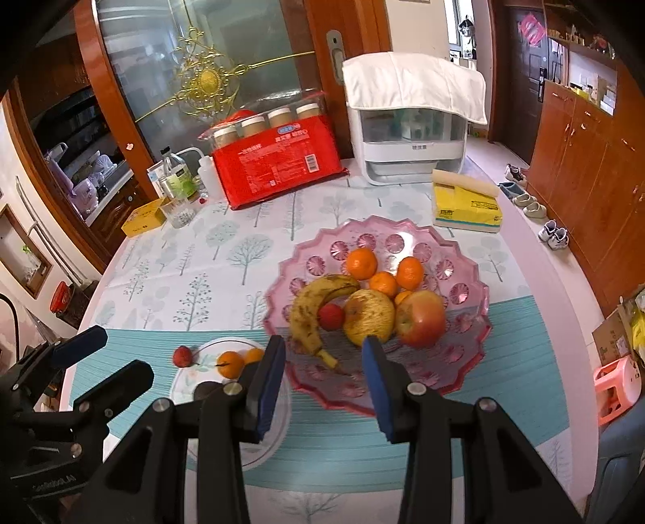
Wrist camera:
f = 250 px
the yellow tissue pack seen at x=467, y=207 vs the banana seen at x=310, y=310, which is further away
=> The yellow tissue pack
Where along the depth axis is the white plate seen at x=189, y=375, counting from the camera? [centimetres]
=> 32.4 cm
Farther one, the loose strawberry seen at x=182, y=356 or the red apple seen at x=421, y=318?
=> The loose strawberry
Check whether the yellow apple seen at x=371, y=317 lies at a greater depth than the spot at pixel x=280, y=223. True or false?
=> False
